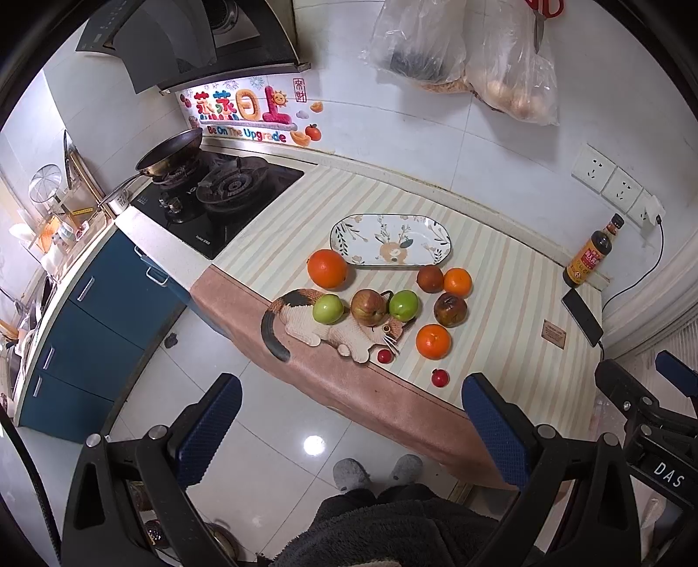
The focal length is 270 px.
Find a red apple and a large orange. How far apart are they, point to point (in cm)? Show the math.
Red apple: pixel (369, 308), depth ≈ 47.4 cm
Large orange: pixel (327, 268), depth ≈ 51.5 cm
Gap across the image ≈ 10.7 cm
Depth gap = 51.5 - 47.4 = 4.1 cm
Total distance = √(gap across the image² + depth gap²) = √(10.7² + 4.1²) = 11.5 cm
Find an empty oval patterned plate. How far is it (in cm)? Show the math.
Location: (389, 240)
Edges: (328, 239), (451, 240)
Size in pixels = √((451 - 328)² + (240 - 239)²) = 123 px
Real size ≈ 28.7 cm
Distance = focal length × real size / size in pixels = 270 × 28.7 / 123 = 63.0 cm
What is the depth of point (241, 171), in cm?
76.9
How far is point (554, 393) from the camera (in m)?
0.420
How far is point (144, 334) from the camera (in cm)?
117.8
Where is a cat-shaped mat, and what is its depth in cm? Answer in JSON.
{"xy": [332, 334], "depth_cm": 51.1}
